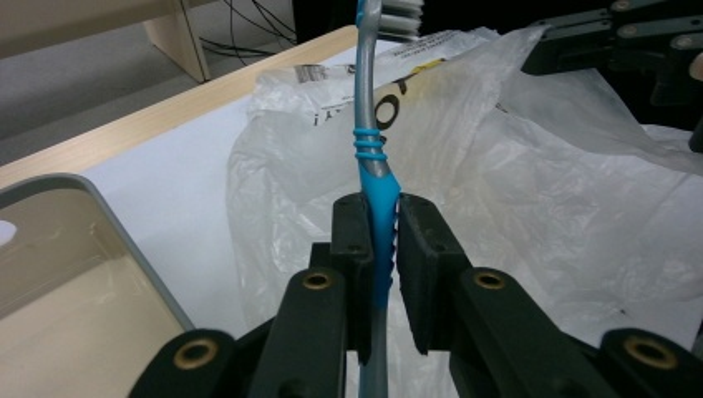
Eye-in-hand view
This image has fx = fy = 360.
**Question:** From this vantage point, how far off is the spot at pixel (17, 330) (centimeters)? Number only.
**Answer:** 26.1

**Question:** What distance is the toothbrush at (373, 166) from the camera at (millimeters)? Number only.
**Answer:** 88

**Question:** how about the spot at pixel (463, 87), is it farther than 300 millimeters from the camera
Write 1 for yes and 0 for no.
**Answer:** 0

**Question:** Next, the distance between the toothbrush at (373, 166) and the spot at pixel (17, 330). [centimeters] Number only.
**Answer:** 32.0

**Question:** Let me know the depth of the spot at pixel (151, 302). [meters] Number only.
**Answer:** 0.276

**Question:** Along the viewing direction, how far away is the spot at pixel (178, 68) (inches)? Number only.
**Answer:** 72.8

